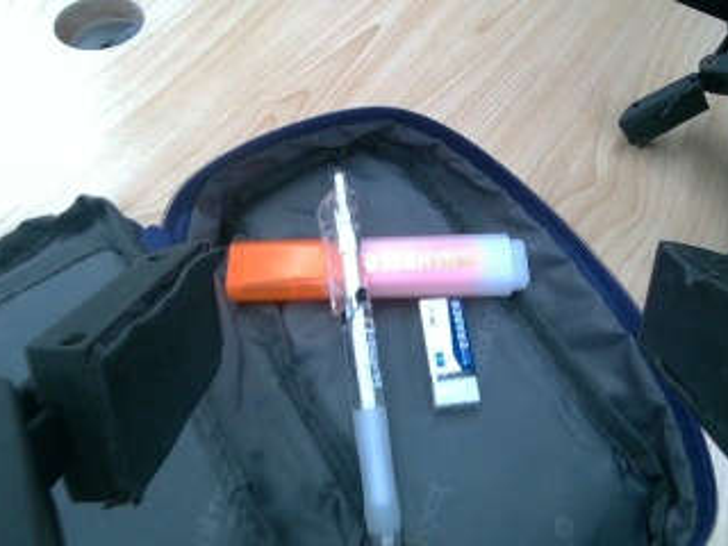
- range to point (192, 428) (centimetres): 15.7
- range to the eraser at (449, 349) (centimetres): 18.8
- range to point (17, 312) (centimetres): 18.2
- range to the highlighter at (374, 269) (centimetres): 19.5
- range to the pen at (358, 342) (centimetres): 17.7
- range to the open pouch at (601, 342) (centimetres): 19.0
